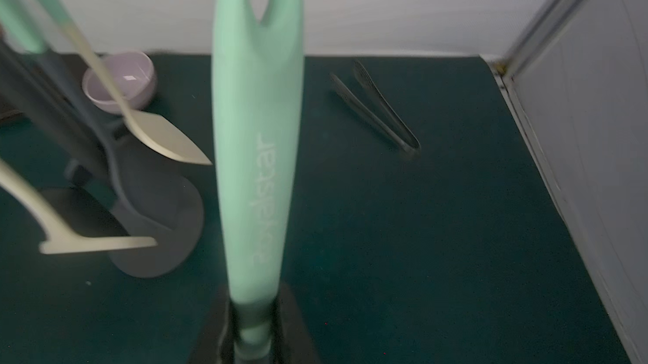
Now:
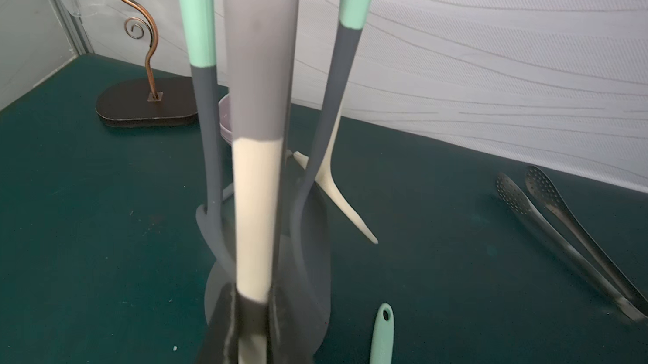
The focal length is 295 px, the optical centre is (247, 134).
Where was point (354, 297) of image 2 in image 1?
hidden
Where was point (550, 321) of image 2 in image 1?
[357, 172]
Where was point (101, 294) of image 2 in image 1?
[20, 268]
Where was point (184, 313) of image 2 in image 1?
[93, 257]
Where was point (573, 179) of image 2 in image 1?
[391, 60]
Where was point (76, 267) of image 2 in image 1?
out of view
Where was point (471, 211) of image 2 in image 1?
[313, 108]
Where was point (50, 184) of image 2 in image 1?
out of view
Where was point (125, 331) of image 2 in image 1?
[46, 286]
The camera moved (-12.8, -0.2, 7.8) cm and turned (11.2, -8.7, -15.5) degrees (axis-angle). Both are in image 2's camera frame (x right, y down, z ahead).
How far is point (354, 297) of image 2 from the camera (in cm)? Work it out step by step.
Match in image 1: hidden, so can't triangulate
Depth ≈ 33.4 cm
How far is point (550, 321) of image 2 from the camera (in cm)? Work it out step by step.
Match in image 1: (357, 172)
Lens distortion: small, but non-square pixels can throw off triangulation
Depth ≈ 31.6 cm
